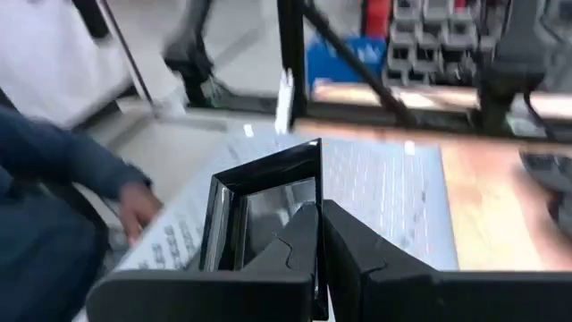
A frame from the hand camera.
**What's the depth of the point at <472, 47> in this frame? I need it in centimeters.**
178

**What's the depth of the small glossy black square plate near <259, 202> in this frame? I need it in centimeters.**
14

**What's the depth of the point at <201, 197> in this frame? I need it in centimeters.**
25

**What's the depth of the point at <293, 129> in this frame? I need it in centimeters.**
59

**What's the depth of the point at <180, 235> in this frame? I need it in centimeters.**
23

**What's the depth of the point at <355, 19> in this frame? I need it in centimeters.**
241

